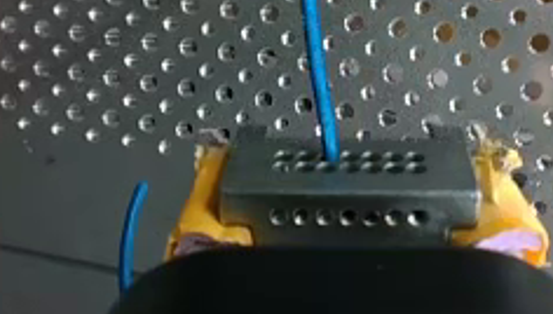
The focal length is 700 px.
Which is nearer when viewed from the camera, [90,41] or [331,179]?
[331,179]

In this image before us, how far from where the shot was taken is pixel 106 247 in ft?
1.336

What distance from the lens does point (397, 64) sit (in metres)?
0.328

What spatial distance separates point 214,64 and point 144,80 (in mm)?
42

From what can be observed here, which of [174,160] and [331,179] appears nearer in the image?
[331,179]

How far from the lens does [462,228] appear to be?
0.116 metres

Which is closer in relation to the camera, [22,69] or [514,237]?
[514,237]

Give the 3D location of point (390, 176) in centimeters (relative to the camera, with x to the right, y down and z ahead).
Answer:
(1.9, 0.3, 11.9)

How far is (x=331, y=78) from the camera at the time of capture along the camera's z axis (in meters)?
0.341

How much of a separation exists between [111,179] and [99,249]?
4.2 centimetres

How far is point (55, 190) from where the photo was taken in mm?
413

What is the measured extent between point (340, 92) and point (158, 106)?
0.100m

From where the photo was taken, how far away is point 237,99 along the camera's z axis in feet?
1.185

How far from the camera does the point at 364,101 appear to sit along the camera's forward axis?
1.108 feet

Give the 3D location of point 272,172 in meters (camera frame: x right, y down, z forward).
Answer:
(-0.001, 0.003, 0.123)

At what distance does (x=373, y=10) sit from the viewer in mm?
327

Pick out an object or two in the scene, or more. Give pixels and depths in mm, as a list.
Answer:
- grey connector (345,195): 116 mm

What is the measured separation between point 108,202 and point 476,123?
8.10 inches
